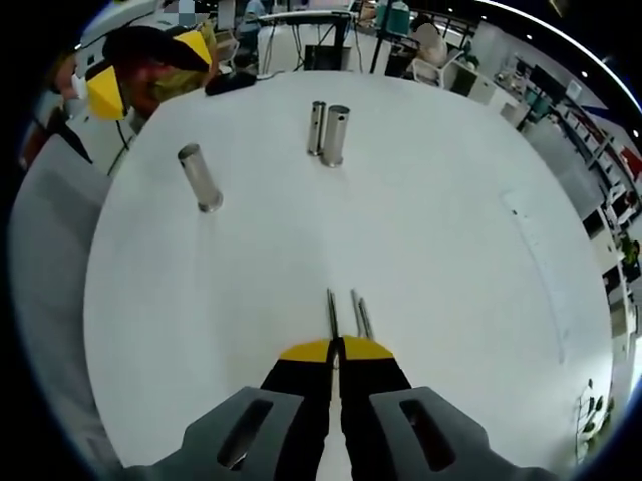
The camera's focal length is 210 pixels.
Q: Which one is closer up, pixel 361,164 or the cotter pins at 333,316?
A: the cotter pins at 333,316
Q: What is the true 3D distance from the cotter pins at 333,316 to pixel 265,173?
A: approx. 153 millimeters
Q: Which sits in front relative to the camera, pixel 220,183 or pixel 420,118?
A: pixel 220,183
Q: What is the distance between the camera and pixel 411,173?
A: approx. 230 millimeters
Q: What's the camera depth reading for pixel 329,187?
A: approx. 202 millimeters
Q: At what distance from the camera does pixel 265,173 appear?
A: approx. 202 millimeters
